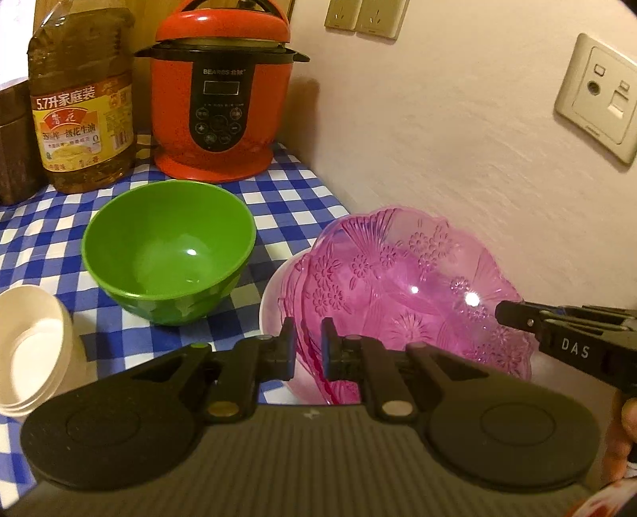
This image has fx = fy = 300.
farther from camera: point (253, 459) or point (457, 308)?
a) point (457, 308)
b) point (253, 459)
a
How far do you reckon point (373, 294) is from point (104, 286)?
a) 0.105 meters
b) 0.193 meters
b
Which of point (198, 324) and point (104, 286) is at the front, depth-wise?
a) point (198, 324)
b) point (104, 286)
b
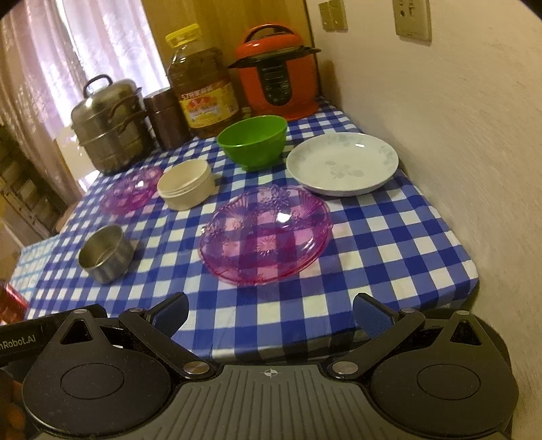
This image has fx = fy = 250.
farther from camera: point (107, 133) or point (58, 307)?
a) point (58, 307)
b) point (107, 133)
b
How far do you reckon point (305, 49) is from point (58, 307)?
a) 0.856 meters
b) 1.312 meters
a
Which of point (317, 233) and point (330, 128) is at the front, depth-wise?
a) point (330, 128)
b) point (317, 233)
b
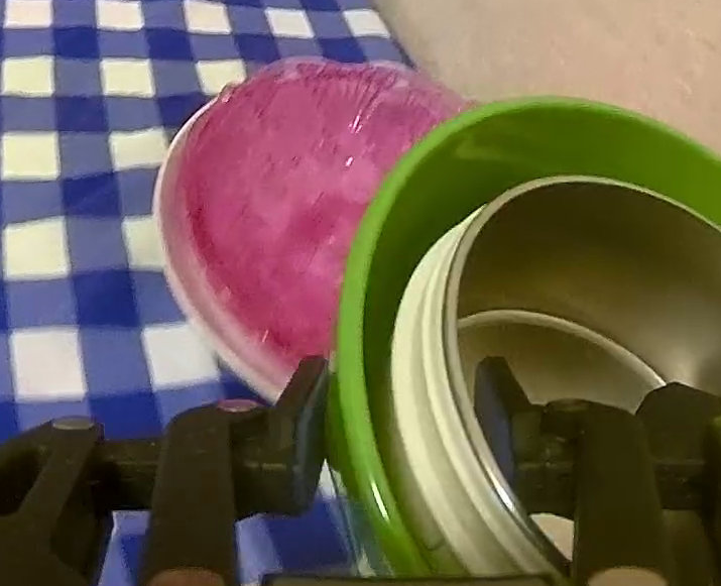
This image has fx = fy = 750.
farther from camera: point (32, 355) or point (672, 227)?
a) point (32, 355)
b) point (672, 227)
a
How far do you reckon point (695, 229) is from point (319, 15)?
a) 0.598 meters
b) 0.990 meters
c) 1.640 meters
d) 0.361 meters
d
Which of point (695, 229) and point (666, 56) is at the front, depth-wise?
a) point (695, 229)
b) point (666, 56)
a
